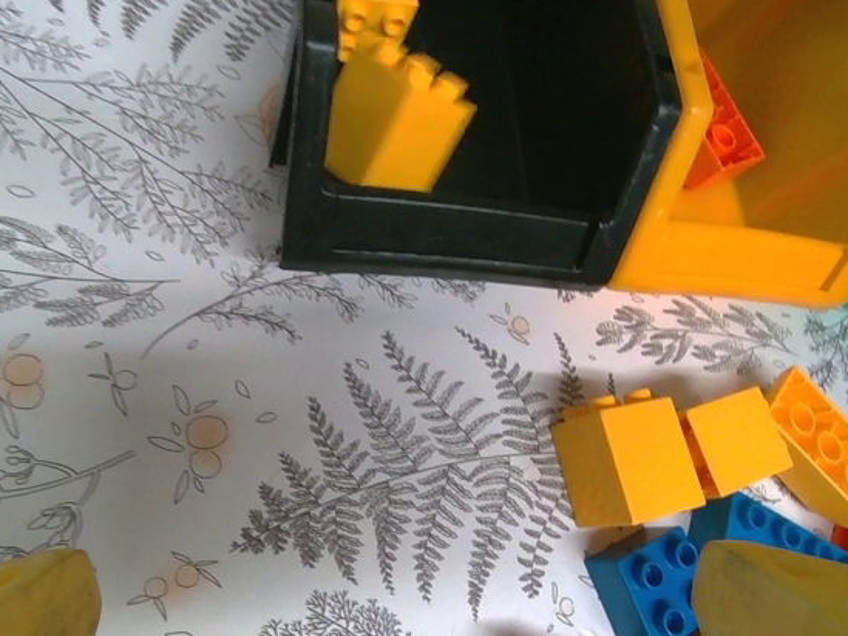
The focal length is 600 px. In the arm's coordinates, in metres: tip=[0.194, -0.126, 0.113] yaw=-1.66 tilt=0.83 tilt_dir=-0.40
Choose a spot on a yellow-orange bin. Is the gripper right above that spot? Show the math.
Yellow-orange bin: at (813, 98)
Spot straight below the gripper: (287, 566)
Gap right in the image ≈ 0.214 m
Gap up in the image ≈ 0.191 m
Image right, in the arm's axes = (cos(yaw), sin(yaw)) = (cos(-1.66), sin(-1.66)) = (-0.089, -0.996)
Image up, in the arm's axes = (-sin(yaw), cos(yaw)) = (0.996, -0.089)
Move = gap right × image right + gap up × image up = 0.214 × (-0.089, -0.996) + 0.191 × (0.996, -0.089) = (0.171, -0.230) m
New position = tip + move = (0.194, -0.126) + (0.171, -0.230) = (0.365, -0.356) m
Distance to move = √(0.171² + (-0.230)²) = 0.287 m
Lined up (within 0.02 m)? 0.287 ≥ 0.02, so no
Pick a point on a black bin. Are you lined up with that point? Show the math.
Black bin: at (566, 65)
Spot straight below the gripper: (287, 566)
Gap right in the image ≈ 0.094 m
Gap up in the image ≈ 0.182 m
Image right, in the arm's axes = (cos(yaw), sin(yaw)) = (cos(-1.66), sin(-1.66)) = (-0.089, -0.996)
Image up, in the arm's axes = (-sin(yaw), cos(yaw)) = (0.996, -0.089)
Move = gap right × image right + gap up × image up = 0.094 × (-0.089, -0.996) + 0.182 × (0.996, -0.089) = (0.173, -0.110) m
New position = tip + move = (0.194, -0.126) + (0.173, -0.110) = (0.367, -0.236) m
Distance to move = √(0.173² + (-0.110)²) = 0.205 m
Lined up (within 0.02 m)? 0.205 ≥ 0.02, so no
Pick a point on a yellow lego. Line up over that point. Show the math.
Yellow lego: at (627, 466)
Spot straight below the gripper: (287, 566)
Gap right in the image ≈ 0.106 m
Gap up in the image ≈ 0.030 m
Image right, in the arm's axes = (cos(yaw), sin(yaw)) = (cos(-1.66), sin(-1.66)) = (-0.089, -0.996)
Image up, in the arm's axes = (-sin(yaw), cos(yaw)) = (0.996, -0.089)
Move = gap right × image right + gap up × image up = 0.106 × (-0.089, -0.996) + 0.030 × (0.996, -0.089) = (0.020, -0.108) m
New position = tip + move = (0.194, -0.126) + (0.020, -0.108) = (0.214, -0.234) m
Distance to move = √(0.020² + (-0.108)²) = 0.110 m
Lined up to begin with (within 0.02 m)? 0.110 ≥ 0.02, so no
